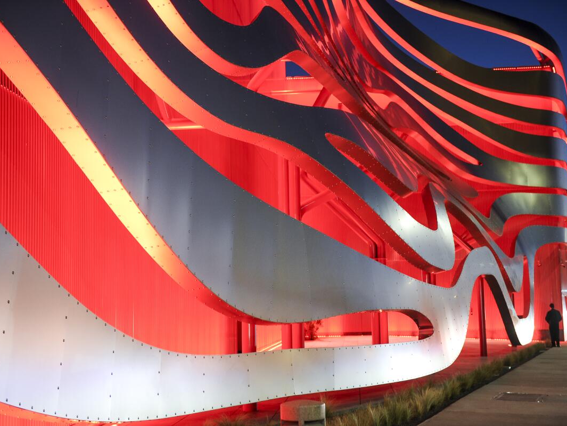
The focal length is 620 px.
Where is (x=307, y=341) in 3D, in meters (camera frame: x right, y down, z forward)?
(0.97, 5.09, 24.43)

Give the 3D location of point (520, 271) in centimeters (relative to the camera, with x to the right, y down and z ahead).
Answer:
(837, 205, 2173)

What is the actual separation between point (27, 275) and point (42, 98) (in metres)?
1.65

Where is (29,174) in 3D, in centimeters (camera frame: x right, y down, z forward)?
(-306, -47, 745)

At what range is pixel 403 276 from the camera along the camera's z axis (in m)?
11.5

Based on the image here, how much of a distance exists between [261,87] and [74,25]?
10.6 metres

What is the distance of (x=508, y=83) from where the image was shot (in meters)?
25.8

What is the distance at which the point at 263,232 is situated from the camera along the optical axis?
26.5 ft

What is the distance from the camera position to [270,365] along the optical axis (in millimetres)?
7833

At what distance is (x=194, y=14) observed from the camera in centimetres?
790

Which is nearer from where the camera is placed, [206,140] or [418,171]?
[206,140]

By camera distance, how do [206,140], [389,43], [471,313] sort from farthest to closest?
1. [471,313]
2. [389,43]
3. [206,140]

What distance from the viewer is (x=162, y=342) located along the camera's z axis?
10.0 meters

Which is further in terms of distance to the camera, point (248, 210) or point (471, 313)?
point (471, 313)

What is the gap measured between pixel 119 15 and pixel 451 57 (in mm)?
20974

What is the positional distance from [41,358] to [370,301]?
6267 mm

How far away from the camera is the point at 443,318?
42.9 feet

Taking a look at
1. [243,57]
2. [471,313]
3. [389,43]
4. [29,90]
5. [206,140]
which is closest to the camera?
[29,90]

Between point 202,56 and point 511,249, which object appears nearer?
point 202,56

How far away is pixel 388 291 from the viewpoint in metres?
10.8

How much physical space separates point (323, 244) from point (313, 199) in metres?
4.01

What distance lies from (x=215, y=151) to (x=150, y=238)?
5.40 m

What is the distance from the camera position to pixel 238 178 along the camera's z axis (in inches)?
477
